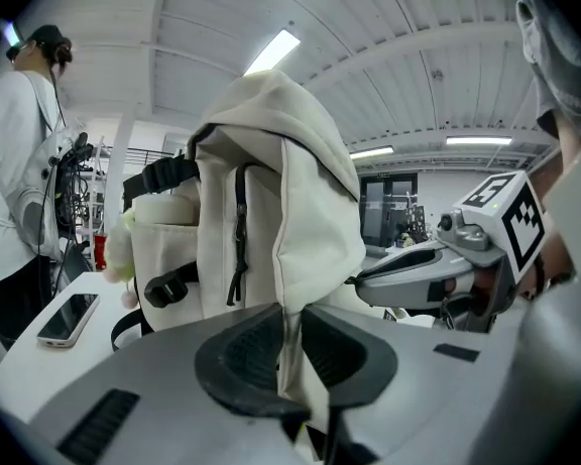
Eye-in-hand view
Question: Please report the distance between the lens and point x=291, y=109. Measure in millimetres. A rough figure will do. Return JSON.
Answer: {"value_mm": 122}

Question: How distant is point x=222, y=278 from point x=255, y=245? Measure in millimetres. A rough figure will do. Return JSON.
Answer: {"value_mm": 45}

Question: Give the pixel coordinates of any cream fabric. Return JSON.
Answer: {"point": [292, 325]}

